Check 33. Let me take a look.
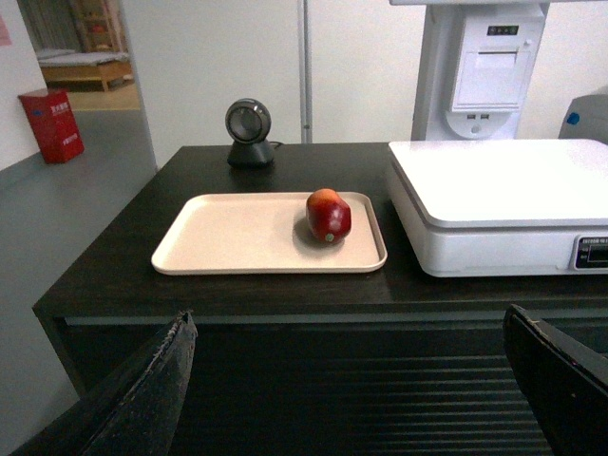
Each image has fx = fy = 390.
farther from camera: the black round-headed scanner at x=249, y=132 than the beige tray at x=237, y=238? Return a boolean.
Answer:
true
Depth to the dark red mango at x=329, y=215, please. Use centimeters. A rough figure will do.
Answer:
50 cm
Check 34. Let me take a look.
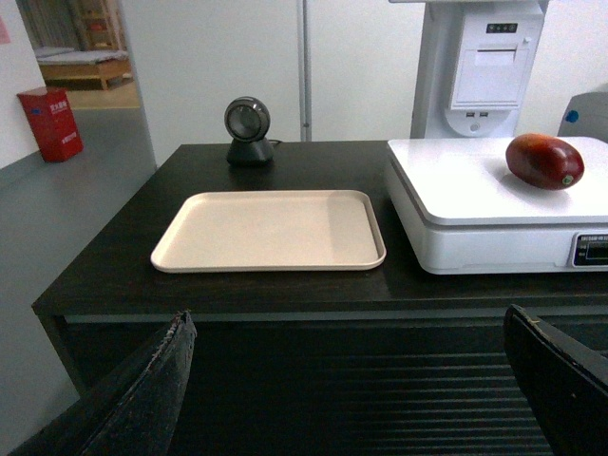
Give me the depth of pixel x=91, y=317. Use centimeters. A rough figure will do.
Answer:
44 cm
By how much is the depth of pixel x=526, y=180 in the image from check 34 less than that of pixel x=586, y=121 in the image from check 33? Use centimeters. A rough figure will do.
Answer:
21 cm
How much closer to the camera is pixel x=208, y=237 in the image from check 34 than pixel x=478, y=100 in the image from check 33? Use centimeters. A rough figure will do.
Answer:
10 cm
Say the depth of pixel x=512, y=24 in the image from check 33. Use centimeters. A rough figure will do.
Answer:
59 cm
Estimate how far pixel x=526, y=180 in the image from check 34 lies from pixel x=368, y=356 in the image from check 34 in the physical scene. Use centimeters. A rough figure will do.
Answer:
29 cm
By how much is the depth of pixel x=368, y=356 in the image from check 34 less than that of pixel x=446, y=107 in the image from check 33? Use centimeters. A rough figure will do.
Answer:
21 cm
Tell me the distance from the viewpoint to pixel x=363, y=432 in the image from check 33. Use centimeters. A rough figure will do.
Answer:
52 cm
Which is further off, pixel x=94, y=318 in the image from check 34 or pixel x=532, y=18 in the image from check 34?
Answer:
pixel x=532, y=18 in the image from check 34
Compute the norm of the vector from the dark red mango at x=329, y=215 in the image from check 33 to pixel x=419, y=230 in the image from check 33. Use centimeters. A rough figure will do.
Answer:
12 cm
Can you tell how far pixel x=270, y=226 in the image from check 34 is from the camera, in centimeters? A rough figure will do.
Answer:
57 cm
